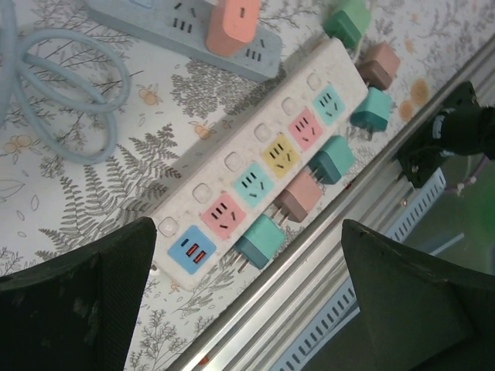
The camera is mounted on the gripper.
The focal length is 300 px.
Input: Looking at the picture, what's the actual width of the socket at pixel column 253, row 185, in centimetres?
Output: 3.4
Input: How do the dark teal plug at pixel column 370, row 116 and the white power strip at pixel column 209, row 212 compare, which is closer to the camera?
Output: white power strip
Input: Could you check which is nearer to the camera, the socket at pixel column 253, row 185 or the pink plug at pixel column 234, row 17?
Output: pink plug
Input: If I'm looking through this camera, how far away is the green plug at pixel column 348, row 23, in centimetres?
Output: 33.9
